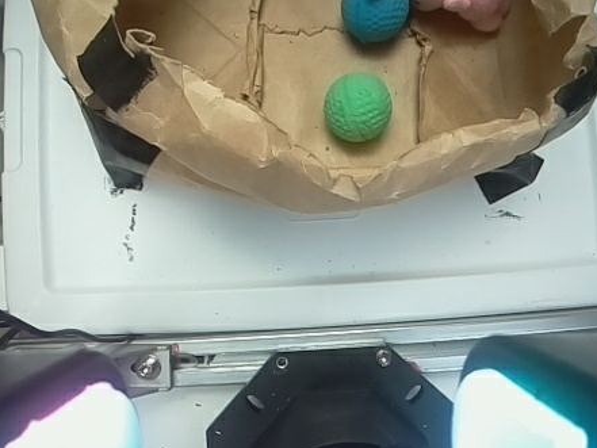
<question>What's the straight distance from the surface at <294, 334> over to the surface at <16, 141>?</question>
<answer>21.9 cm</answer>
<question>What's the straight distance from the surface at <234, 265> over to the surface at <544, 157>?</question>
<answer>21.1 cm</answer>
<question>What's the straight distance from the surface at <192, 240> over to the surface at <20, 320>?</question>
<answer>12.3 cm</answer>
<question>What's the distance from my viewpoint to the surface at <544, 157>?</question>
<answer>28.8 cm</answer>
<question>How far does the camera sit from the surface at <234, 265>?</question>
<answer>28.0 cm</answer>
